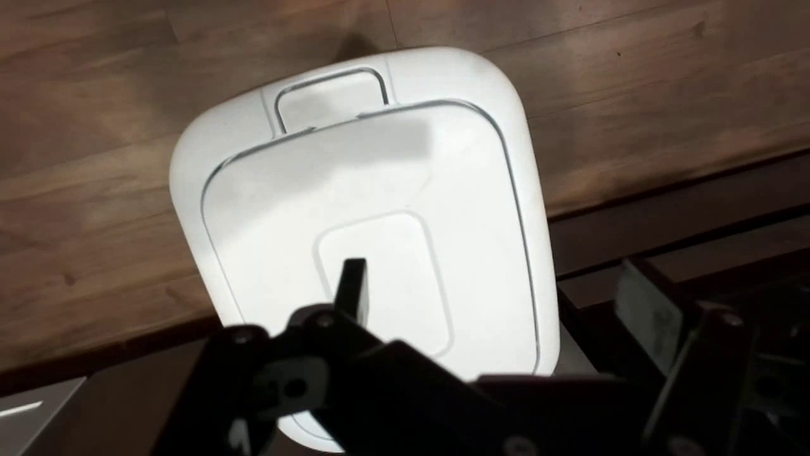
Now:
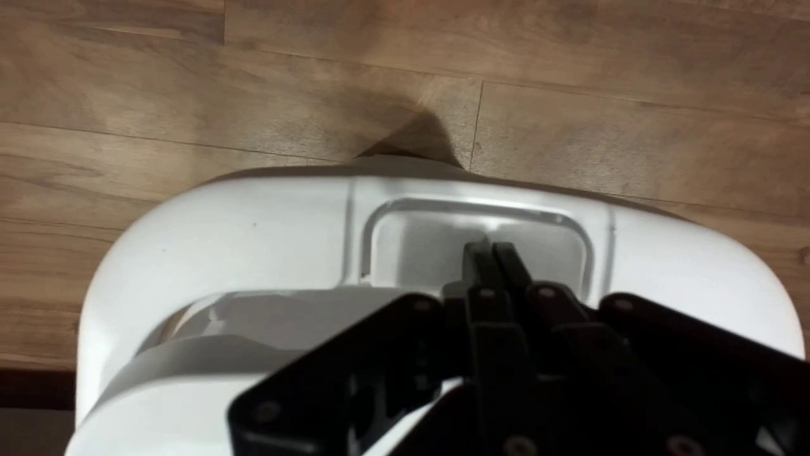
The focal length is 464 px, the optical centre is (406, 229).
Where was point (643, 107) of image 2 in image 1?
out of view
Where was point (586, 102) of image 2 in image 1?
out of view
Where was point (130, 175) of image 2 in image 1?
[156, 170]
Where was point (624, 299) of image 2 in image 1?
on the gripper
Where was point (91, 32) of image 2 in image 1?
[82, 73]
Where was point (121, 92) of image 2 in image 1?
[123, 110]
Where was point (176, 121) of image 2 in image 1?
[170, 116]
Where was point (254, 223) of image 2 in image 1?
[226, 123]
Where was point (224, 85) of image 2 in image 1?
[193, 74]
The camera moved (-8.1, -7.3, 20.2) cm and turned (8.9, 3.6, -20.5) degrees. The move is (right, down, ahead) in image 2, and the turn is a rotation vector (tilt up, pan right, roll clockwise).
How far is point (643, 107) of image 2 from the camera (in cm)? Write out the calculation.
In image 1: out of view, so can't triangulate
Depth ≈ 73.2 cm
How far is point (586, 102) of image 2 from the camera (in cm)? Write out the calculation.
In image 1: out of view, so can't triangulate
Depth ≈ 72.7 cm
